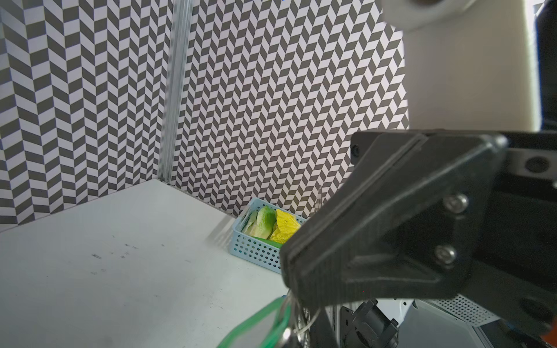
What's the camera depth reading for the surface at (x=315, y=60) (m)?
0.534 m
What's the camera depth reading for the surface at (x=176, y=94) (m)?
0.619 m
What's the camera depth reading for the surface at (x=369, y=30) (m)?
0.492 m
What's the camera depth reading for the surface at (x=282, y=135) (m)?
0.618 m
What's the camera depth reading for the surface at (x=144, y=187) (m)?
0.620 m
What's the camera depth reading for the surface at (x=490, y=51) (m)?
0.073 m
